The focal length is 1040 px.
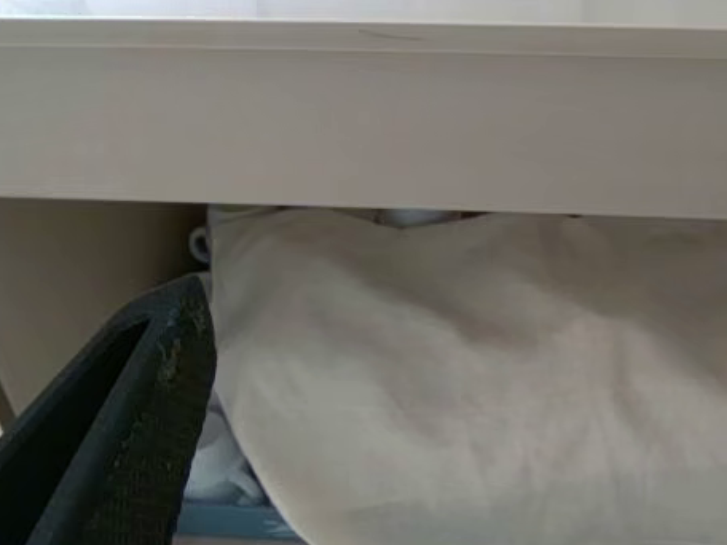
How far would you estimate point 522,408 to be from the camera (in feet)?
2.496

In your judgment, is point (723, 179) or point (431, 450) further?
point (431, 450)

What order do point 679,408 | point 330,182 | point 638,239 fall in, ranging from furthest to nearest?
point 638,239 → point 679,408 → point 330,182

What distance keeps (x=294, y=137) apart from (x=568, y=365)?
302 mm

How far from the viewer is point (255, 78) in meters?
0.530

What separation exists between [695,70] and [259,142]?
0.222 m

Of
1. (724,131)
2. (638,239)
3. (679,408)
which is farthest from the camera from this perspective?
(638,239)

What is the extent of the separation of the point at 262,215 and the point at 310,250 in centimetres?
6.4

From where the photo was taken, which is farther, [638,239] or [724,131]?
[638,239]

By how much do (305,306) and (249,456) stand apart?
12.4cm

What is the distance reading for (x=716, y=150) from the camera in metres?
0.496

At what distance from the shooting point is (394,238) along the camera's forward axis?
2.827 feet

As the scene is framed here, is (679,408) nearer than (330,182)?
No

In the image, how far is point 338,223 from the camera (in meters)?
0.874

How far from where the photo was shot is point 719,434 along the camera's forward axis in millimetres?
712

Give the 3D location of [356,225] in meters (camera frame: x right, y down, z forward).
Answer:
(-0.002, -0.039, 0.873)

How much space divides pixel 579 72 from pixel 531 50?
25mm

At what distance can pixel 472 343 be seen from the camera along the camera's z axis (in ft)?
2.569

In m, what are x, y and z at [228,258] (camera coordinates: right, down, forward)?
(-0.106, -0.011, 0.881)

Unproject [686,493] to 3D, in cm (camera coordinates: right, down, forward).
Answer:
(23.9, 16.2, 73.5)

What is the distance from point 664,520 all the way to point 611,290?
0.584 ft

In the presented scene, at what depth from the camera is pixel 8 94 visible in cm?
57.1

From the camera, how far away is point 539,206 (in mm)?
543
